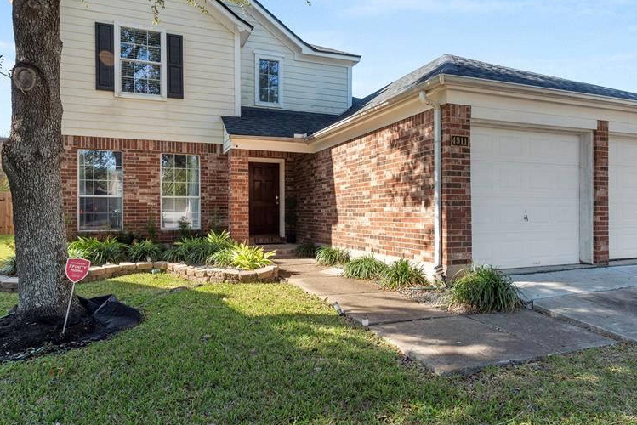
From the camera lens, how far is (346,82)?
520 inches

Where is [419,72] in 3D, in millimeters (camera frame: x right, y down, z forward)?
(2219, -3076, 8675)

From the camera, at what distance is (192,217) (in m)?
10.5

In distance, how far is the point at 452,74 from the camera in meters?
6.12

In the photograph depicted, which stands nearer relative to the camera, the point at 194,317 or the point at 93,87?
the point at 194,317

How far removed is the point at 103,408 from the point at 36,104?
3491 mm

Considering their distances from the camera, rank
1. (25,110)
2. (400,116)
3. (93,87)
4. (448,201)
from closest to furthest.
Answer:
(25,110), (448,201), (400,116), (93,87)

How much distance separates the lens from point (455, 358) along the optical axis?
3.74 m

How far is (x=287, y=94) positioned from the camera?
12.4 metres

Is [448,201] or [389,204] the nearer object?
[448,201]

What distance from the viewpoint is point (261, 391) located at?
3.18m

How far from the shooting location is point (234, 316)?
5149 millimetres

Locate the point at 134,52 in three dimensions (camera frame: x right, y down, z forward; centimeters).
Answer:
(-463, -405, 991)

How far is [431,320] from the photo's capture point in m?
4.91

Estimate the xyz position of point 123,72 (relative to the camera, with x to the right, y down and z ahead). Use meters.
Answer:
(-4.86, -3.50, 9.82)

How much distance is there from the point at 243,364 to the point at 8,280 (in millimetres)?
5501

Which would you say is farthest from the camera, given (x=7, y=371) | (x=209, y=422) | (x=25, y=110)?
(x=25, y=110)

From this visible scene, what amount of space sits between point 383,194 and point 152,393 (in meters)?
5.62

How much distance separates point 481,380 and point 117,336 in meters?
3.80

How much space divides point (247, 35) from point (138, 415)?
408 inches

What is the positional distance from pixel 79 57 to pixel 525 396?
1094 cm

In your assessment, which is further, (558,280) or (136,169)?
(136,169)

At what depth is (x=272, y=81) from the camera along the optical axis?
40.3 ft
